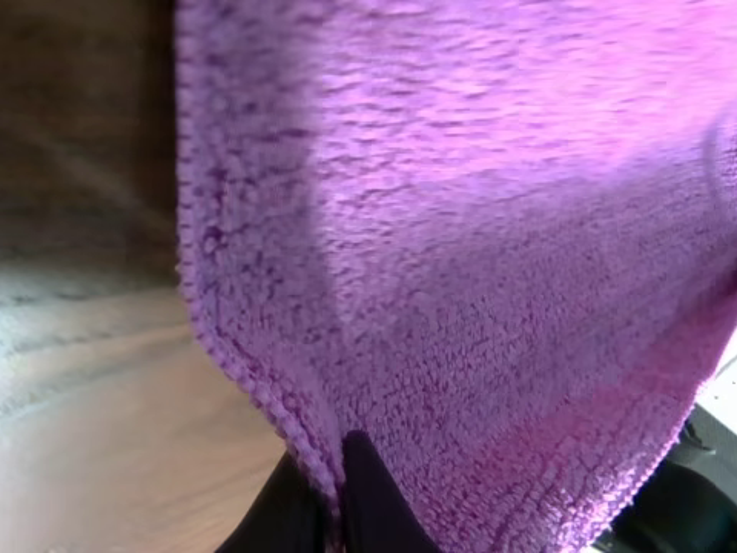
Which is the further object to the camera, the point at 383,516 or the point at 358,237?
the point at 358,237

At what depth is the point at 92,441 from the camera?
0.099 meters

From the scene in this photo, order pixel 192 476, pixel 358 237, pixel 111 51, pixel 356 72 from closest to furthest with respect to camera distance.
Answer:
pixel 111 51 → pixel 356 72 → pixel 358 237 → pixel 192 476

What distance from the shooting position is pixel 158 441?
0.380ft

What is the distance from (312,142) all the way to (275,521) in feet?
0.183

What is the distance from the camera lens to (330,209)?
0.091 metres

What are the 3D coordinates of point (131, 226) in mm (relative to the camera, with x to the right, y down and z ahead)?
(-36, -7, 72)

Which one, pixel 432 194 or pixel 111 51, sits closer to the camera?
pixel 111 51

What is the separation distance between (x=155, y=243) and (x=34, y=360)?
0.091 ft

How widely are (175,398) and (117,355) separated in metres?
0.025

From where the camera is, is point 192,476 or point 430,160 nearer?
point 430,160

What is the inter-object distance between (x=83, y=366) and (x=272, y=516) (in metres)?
0.047

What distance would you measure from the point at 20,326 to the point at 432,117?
0.078 meters

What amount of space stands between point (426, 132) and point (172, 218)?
4.9cm

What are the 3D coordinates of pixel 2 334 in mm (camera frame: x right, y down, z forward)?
(-54, 9, 69)

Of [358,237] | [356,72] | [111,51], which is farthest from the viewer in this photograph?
[358,237]

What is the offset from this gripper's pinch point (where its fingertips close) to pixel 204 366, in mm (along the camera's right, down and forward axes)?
(-27, -14, 13)

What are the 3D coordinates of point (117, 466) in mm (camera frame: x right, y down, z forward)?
(-59, 44, 111)

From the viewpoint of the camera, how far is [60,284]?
70 mm

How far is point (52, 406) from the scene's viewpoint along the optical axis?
0.280 feet

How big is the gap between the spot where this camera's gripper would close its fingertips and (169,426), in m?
0.043

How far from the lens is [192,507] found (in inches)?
6.04

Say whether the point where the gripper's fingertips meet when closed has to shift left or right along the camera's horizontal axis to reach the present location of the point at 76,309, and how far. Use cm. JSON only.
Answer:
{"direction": "left", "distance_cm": 3.7}

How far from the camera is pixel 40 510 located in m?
0.103

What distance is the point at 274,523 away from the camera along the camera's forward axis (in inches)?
2.34

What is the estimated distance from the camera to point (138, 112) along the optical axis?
6.2cm

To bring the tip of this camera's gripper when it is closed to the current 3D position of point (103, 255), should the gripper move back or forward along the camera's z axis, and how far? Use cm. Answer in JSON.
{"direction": "back", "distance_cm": 2.3}
